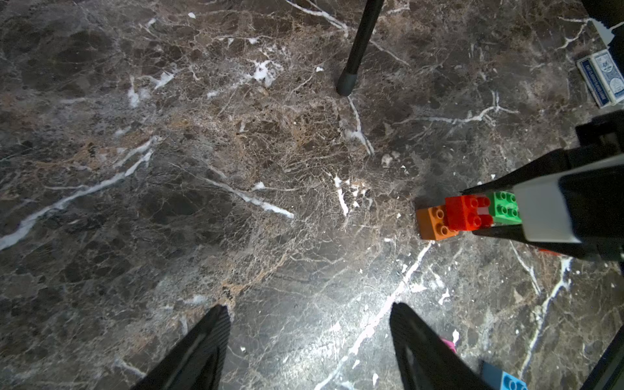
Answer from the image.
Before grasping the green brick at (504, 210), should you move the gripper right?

Yes

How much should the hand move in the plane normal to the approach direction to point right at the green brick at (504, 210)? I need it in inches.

9.1 to the right and 1.9 down

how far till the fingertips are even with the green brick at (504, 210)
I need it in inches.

6.1

